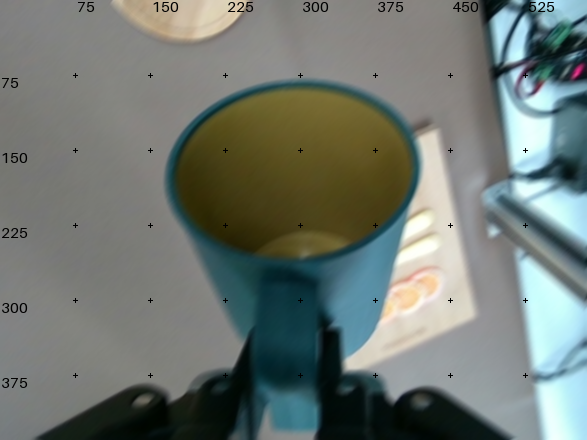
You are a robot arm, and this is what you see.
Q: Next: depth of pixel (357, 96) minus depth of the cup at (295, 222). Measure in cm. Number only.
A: -5.7
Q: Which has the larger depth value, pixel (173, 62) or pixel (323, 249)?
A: pixel (173, 62)
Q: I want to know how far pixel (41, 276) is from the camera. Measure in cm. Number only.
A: 51.2
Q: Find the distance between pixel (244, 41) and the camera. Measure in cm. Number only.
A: 43.1
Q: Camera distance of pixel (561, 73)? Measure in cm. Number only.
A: 48.9
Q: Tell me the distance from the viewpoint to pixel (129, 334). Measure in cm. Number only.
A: 57.6
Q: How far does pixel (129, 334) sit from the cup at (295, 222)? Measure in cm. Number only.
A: 43.5
